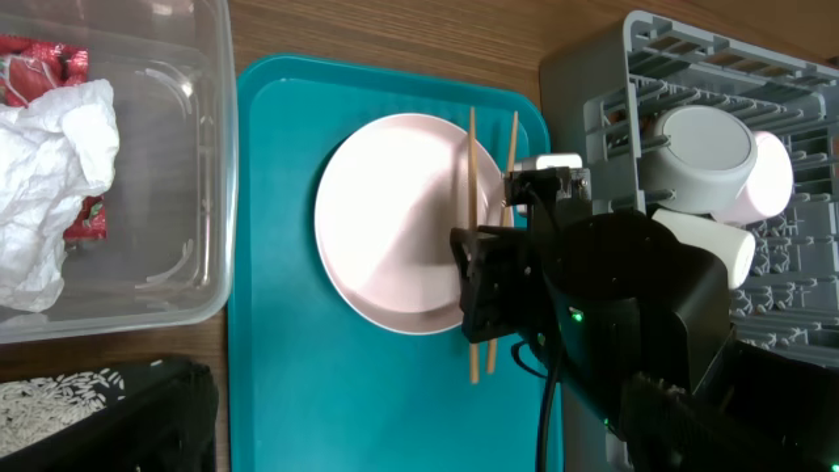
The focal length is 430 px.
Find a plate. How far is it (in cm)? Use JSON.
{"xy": [391, 202], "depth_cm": 36.7}
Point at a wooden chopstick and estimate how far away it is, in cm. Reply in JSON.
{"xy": [514, 131], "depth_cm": 41.2}
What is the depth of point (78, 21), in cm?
27.0
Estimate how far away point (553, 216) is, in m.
0.270
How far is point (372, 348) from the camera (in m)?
0.356
